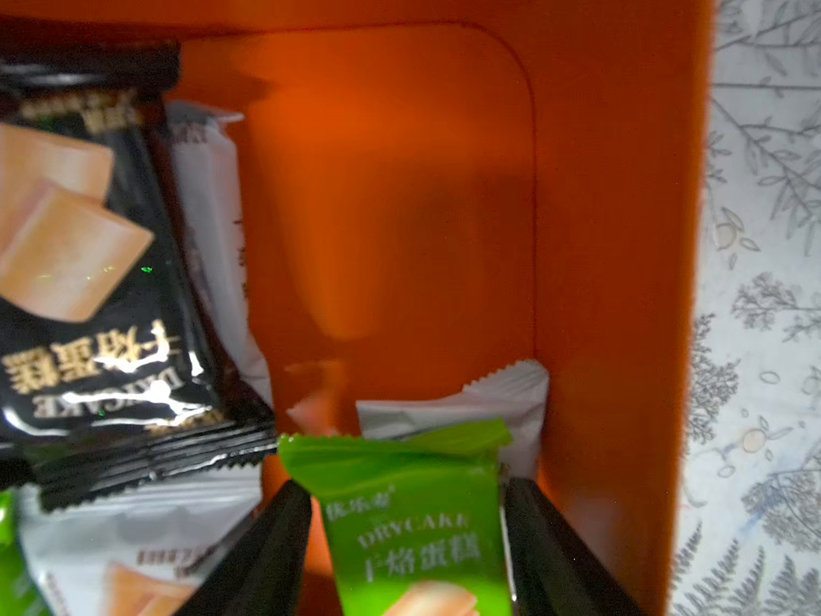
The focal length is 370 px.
**Question:** A guess about which side of the white cookie packet at pixel (205, 165) the green packet at pixel (408, 497) is on turned out correct. Which side was guessed, left or right?
**Answer:** right

**Question:** With the camera turned upside down around its lens axis, which side of the green packet at pixel (408, 497) would the white cookie packet at pixel (205, 165) be on, left or right?
**Answer:** right

